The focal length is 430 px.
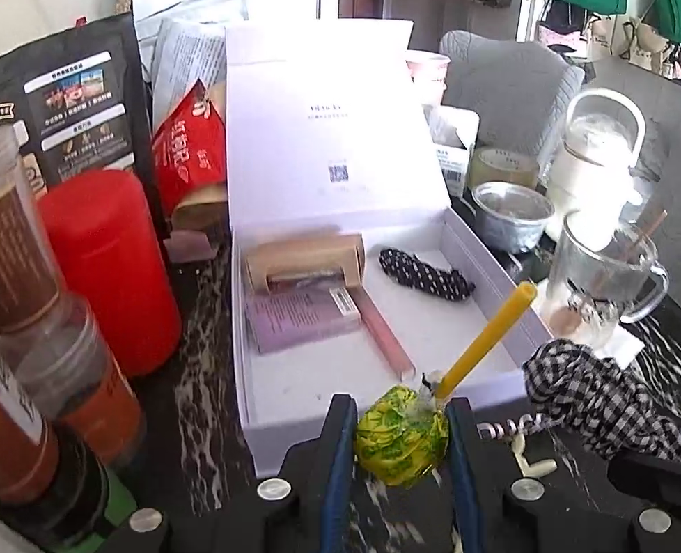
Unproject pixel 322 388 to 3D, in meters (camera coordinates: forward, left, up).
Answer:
(0.314, 0.014, -0.084)

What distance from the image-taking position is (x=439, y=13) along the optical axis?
2630 millimetres

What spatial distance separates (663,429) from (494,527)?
0.324 ft

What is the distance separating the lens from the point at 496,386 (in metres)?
0.255

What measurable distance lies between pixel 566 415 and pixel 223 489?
0.222m

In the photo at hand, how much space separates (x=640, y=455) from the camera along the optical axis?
4.33 inches

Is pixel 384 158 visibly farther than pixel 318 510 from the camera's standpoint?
Yes

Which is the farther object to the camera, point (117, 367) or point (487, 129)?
point (487, 129)

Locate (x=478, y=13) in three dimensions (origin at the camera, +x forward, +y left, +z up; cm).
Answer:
(206.3, -74.6, 155.3)

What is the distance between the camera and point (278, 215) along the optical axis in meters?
0.401

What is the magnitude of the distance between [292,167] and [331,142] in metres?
0.051

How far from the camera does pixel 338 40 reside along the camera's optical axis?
0.461 meters

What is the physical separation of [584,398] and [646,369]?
0.279 metres

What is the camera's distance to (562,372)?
0.430 ft

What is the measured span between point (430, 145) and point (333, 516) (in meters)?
0.429

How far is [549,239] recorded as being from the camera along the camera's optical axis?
0.485 meters

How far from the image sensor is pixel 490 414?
264 mm

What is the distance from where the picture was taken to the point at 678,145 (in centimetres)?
50.4

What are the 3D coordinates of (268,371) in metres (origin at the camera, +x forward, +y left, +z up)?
(0.327, 0.058, -0.074)

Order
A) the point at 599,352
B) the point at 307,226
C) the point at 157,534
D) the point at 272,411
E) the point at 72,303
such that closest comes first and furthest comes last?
the point at 157,534
the point at 72,303
the point at 272,411
the point at 599,352
the point at 307,226

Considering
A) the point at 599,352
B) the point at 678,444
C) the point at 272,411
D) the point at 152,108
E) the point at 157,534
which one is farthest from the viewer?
the point at 152,108

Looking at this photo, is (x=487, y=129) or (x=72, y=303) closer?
(x=72, y=303)

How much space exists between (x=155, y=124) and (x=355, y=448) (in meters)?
0.598
